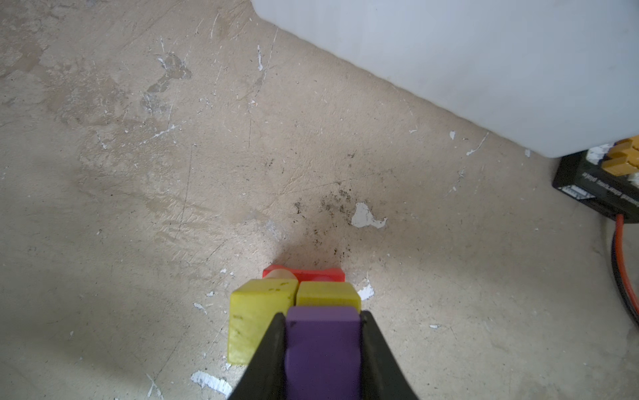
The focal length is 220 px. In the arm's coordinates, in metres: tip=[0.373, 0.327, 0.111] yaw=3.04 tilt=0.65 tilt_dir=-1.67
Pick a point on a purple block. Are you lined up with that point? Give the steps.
Purple block: at (322, 359)
Spot straight below the gripper: (316, 326)
Offset right in the image ≈ 0.003 m
Offset up in the image ≈ -0.006 m
Image right, in the arm's axes = (cos(yaw), sin(yaw)) = (cos(3.04), sin(3.04)) = (-0.995, 0.101)
Image up, in the arm's axes = (-sin(yaw), cos(yaw)) = (-0.101, -0.995)
Move = offset right × image right + offset up × image up = 0.003 × (-0.995, 0.101) + (-0.006) × (-0.101, -0.995) = (-0.002, 0.006) m
Target = tip + move = (0.373, 0.327) + (-0.002, 0.006) = (0.371, 0.333) m
Length of the move = √((-0.002)² + 0.006²) = 0.006 m
Lined up (within 0.02 m)? 0.006 < 0.02, so yes
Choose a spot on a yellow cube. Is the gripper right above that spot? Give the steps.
Yellow cube: at (316, 293)
Spot straight below the gripper: (316, 326)
Offset right in the image ≈ 0.000 m
Offset up in the image ≈ 0.010 m
Image right, in the arm's axes = (cos(yaw), sin(yaw)) = (cos(3.04), sin(3.04)) = (-0.995, 0.101)
Image up, in the arm's axes = (-sin(yaw), cos(yaw)) = (-0.101, -0.995)
Move = offset right × image right + offset up × image up = 0.000 × (-0.995, 0.101) + 0.010 × (-0.101, -0.995) = (-0.001, -0.010) m
Target = tip + move = (0.373, 0.327) + (-0.001, -0.010) = (0.372, 0.317) m
Length of the move = √((-0.001)² + (-0.010)²) = 0.010 m
Lined up (within 0.02 m)? 0.010 < 0.02, so yes
